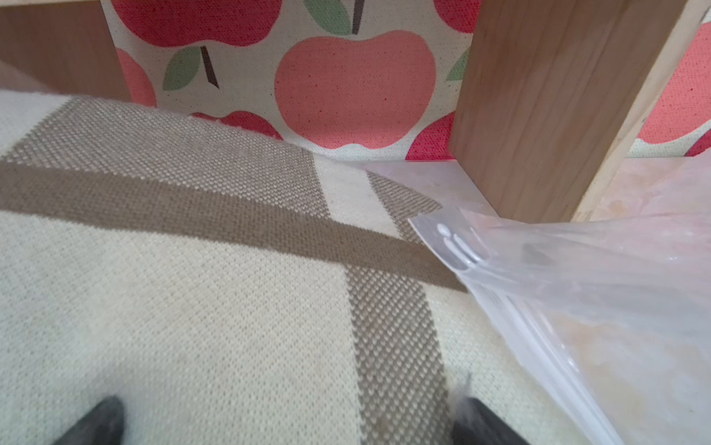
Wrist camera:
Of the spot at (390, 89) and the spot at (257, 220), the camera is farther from the spot at (390, 89).
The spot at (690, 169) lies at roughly 45.5 cm from the camera.
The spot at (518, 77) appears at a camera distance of 32.7 cm.
